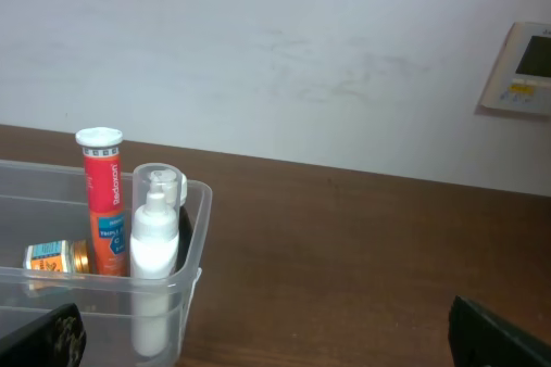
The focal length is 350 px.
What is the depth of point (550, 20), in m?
0.50
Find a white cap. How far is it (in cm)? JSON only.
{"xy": [95, 137], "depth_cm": 26.8}
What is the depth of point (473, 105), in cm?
56.1
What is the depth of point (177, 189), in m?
0.23
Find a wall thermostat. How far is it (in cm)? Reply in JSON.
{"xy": [546, 79], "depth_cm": 53.4}
